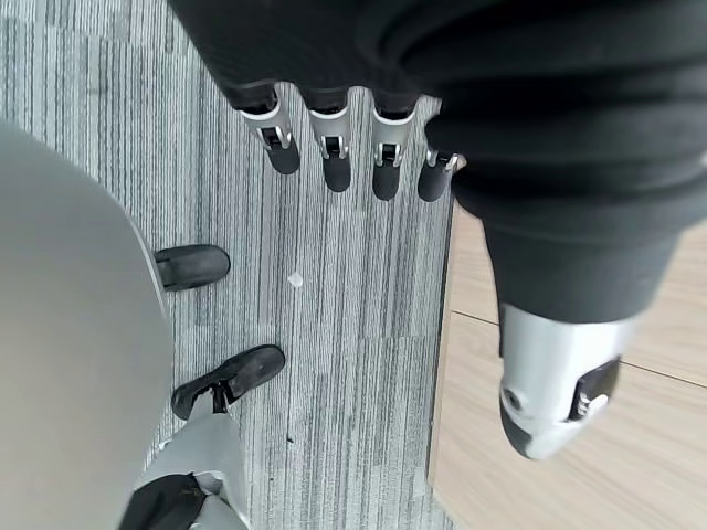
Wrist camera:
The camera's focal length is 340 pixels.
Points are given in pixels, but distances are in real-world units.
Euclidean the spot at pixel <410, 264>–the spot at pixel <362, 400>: 28.8 cm
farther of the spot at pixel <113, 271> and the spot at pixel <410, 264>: the spot at pixel <410, 264>
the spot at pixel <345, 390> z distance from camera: 67.0 cm
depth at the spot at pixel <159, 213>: 52.7 cm
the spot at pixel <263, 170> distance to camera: 57.4 cm
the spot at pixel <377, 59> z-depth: 6.1 cm
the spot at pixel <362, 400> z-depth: 68.6 cm
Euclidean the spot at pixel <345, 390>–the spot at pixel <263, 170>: 42.9 cm
